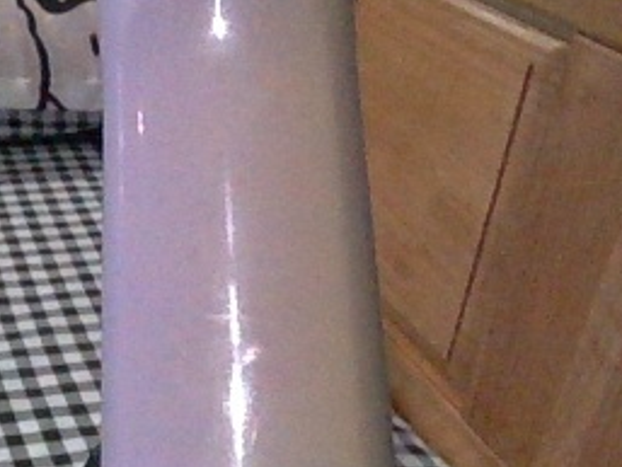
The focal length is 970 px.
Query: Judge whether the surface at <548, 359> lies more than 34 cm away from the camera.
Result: Yes
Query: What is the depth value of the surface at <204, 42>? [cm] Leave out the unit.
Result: 8.2
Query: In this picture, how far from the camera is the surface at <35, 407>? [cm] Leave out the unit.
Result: 54.8
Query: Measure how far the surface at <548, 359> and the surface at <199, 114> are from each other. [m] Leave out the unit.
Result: 0.444
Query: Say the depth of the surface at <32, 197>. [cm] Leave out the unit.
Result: 76.3
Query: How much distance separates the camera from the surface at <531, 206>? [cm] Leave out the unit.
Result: 50.4
